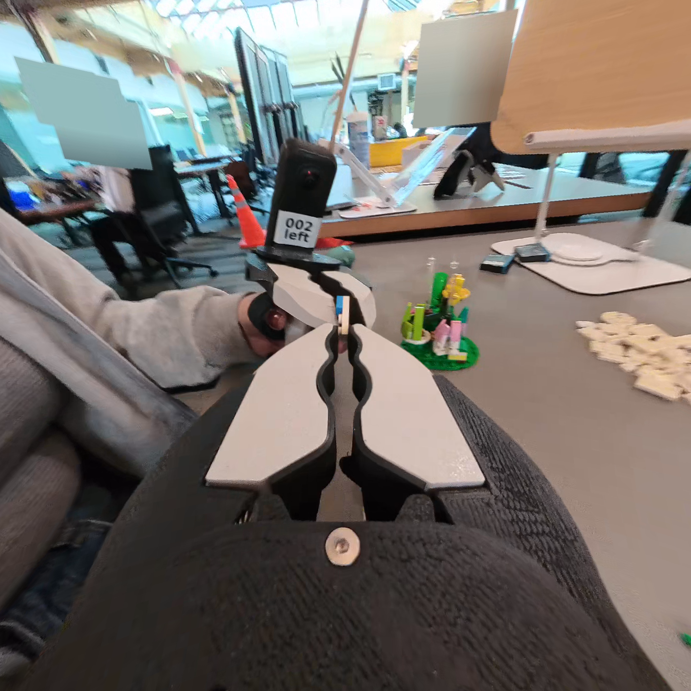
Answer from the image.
Query: Tell me which of the point at <627, 2> and the point at <17, 175> is more distant from the lens.
Result: Looks like the point at <17, 175>.
Query: Tell me which of the point at <17, 146> and the point at <107, 403> is more distant from the lens.
Result: Looks like the point at <17, 146>.
Query: Tell me which of the point at <83, 199> and the point at <678, 664> is more distant from the lens.
Result: Looks like the point at <83, 199>.
